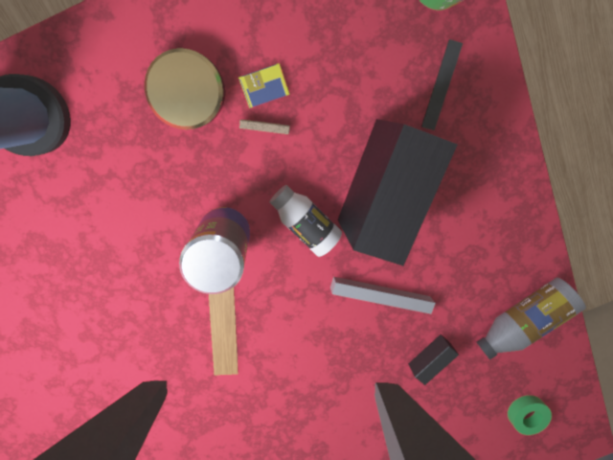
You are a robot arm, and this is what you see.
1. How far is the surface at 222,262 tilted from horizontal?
0°
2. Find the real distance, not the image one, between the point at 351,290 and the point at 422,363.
15.9cm
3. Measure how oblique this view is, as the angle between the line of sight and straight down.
18°
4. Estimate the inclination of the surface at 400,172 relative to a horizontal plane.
0°
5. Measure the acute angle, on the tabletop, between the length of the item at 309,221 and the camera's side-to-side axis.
46°
